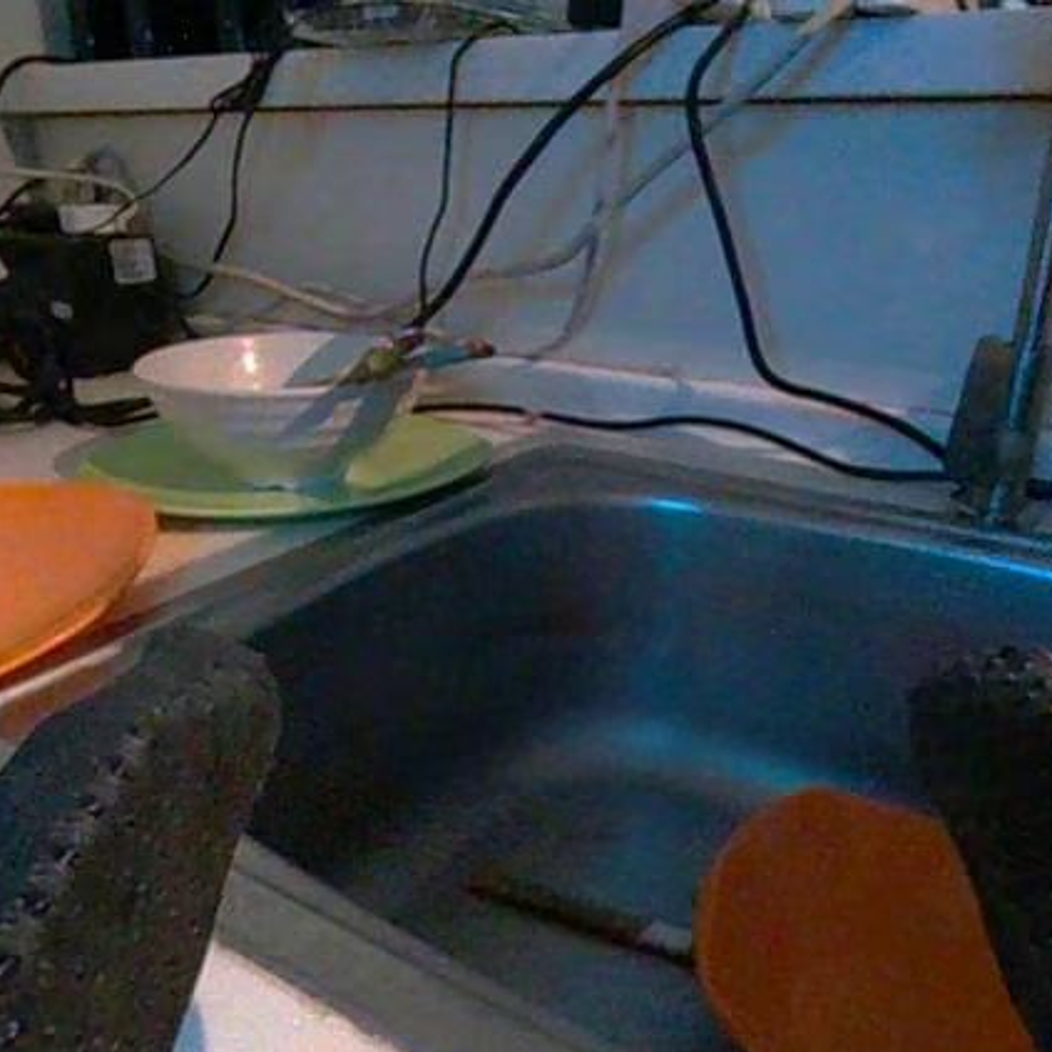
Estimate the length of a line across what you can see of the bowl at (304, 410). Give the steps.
Real size ≈ 12.7 cm
Edge pixels: (157, 410), (401, 410)
Size in the image = 401 - 157 = 244 px
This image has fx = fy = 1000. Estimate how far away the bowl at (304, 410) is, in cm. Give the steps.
Distance = focal length · real size / size in the image = 1000 · 12.7 / 244 = 52.0 cm
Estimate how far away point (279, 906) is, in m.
0.256
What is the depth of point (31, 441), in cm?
66.8
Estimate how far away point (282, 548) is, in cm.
49.1
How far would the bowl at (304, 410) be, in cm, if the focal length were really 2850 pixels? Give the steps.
Distance = focal length · real size / size in the image = 2850 · 12.7 / 244 = 148.3 cm
